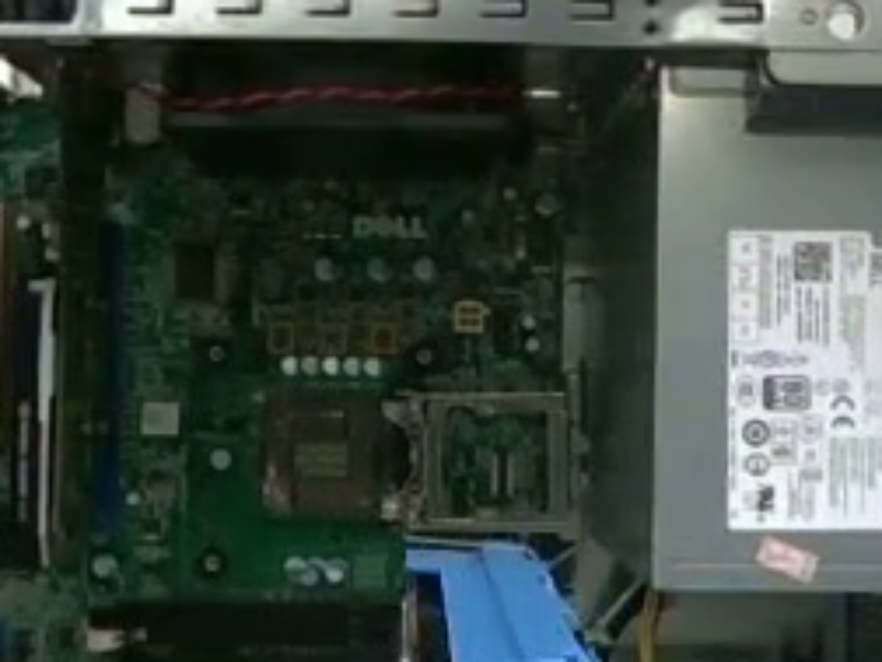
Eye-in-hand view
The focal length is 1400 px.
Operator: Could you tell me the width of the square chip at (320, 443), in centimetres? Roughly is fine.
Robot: I'd estimate 4 centimeters.
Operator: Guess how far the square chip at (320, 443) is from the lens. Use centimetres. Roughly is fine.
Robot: I'd say 50 centimeters.
